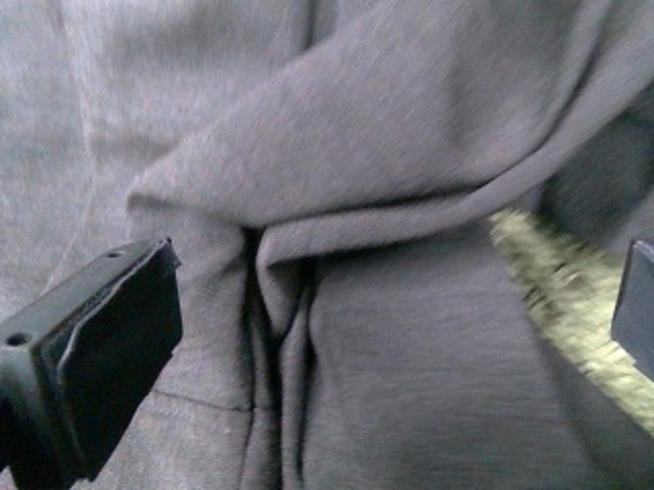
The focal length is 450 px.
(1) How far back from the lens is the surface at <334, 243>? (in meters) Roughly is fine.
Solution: Depth: 0.10 meters.
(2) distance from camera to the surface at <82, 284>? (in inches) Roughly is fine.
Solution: That's 3 inches.
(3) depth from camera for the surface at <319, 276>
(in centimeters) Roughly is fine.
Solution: Somewhere near 12 centimeters.
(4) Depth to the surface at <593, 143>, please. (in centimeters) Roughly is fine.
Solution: I'd say 11 centimeters.
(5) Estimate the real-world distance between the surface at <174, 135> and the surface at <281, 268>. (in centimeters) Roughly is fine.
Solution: About 5 centimeters, straight-line.
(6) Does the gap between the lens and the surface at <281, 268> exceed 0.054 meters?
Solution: yep
